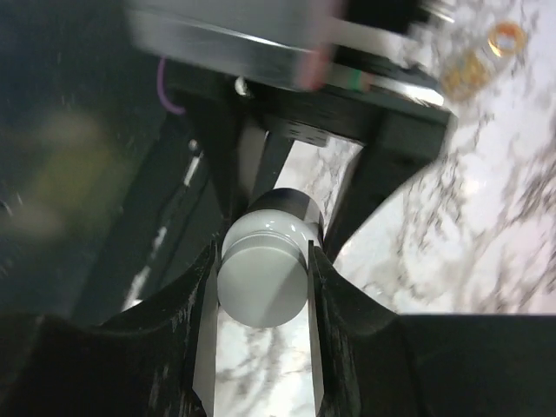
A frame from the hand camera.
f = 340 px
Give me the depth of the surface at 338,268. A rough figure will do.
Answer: 0.41 metres
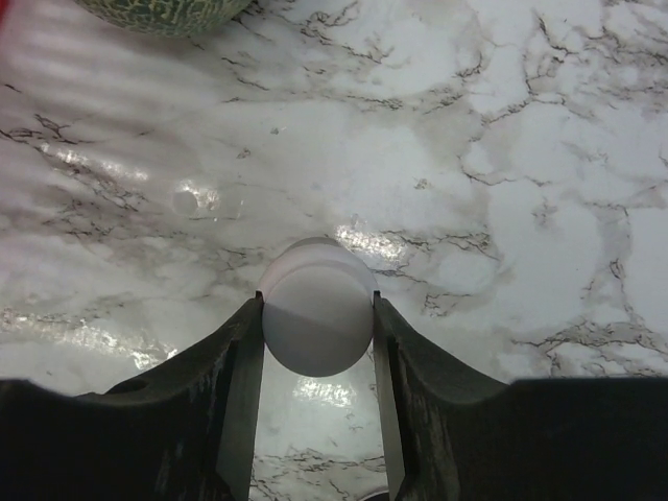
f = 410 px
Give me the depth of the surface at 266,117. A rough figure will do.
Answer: 0.23 metres
